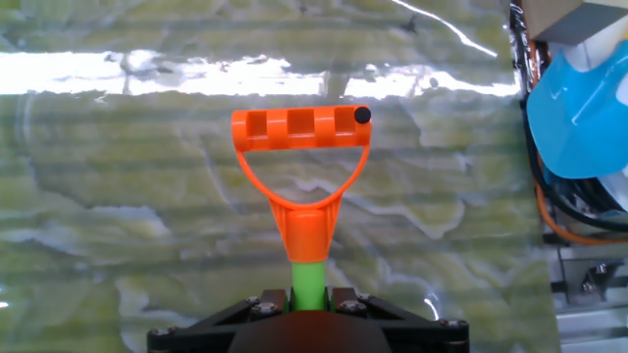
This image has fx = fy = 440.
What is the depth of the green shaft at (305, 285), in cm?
15.1
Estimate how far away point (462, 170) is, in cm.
37.6
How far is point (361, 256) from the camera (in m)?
0.349
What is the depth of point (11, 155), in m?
0.335
